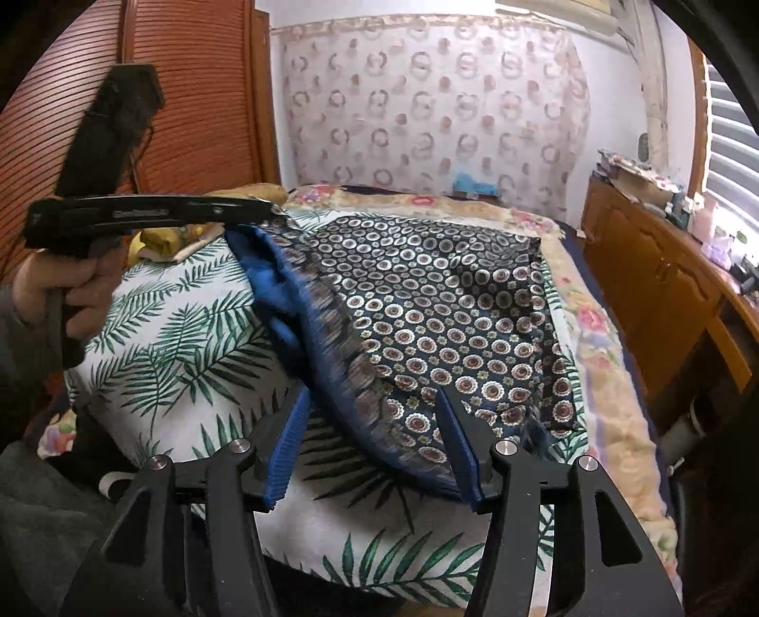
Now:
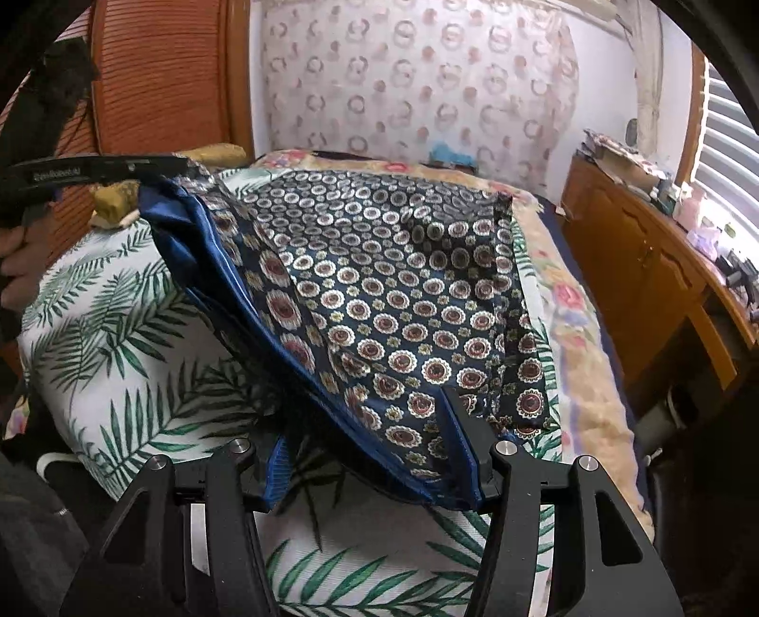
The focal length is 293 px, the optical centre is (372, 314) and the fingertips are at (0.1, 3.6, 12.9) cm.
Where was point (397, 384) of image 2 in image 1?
[464, 404]
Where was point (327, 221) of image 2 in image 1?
[386, 267]
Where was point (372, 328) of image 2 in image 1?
[439, 359]
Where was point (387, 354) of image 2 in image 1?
[454, 380]
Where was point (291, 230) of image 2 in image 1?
[355, 274]
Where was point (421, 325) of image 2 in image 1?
[477, 356]
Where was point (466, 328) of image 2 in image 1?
[511, 357]
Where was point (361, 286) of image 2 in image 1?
[426, 325]
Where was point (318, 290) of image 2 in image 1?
[391, 329]
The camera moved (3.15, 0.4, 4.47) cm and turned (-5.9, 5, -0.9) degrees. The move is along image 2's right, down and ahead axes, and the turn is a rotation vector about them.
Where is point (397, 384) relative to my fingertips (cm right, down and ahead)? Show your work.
Match in image 1: (464, 404)
Lens distortion: too large to triangulate
Depth ≈ 14.8 cm
Right of the camera = (x − centre x) × depth ÷ focal length = (397 − 372) × 14.8 ÷ 293 = 1.3 cm
Down from the camera = (y − centre y) × depth ÷ focal length = (384 − 314) × 14.8 ÷ 293 = 3.5 cm
Offset = (right, down, depth) − fingertips = (1.3, 3.5, 14.8) − (0.1, 3.6, 12.9) = (1.2, -0.1, 1.9) cm
Between the fingers? no
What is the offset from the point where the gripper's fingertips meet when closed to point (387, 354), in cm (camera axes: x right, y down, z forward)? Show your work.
Match in image 1: (454, 380)
Lens distortion: too large to triangulate
Depth ≈ 16.1 cm
Right of the camera = (x − centre x) × depth ÷ focal length = (387 − 372) × 16.1 ÷ 293 = 0.8 cm
Down from the camera = (y − centre y) × depth ÷ focal length = (354 − 314) × 16.1 ÷ 293 = 2.2 cm
Offset = (right, down, depth) − fingertips = (0.8, 2.2, 16.1) − (0.1, 3.6, 12.9) = (0.7, -1.4, 3.2) cm
Between the fingers? no
